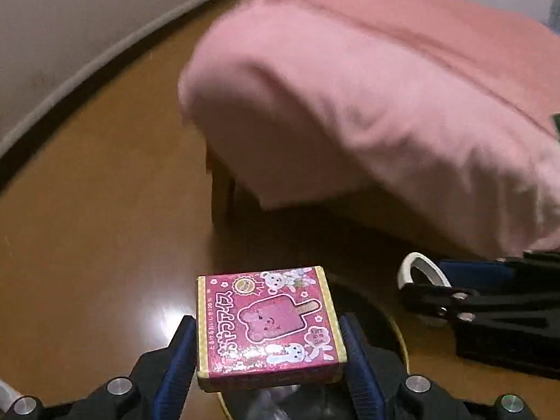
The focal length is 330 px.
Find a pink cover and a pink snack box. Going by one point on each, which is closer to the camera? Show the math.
Pink cover: pixel (349, 77), depth ≈ 37.2 cm
Pink snack box: pixel (268, 328), depth ≈ 11.4 cm
Depths: 11.4 < 37.2
Closer to the camera: pink snack box
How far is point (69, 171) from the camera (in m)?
0.77
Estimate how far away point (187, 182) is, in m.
0.81
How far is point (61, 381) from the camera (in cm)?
49.8
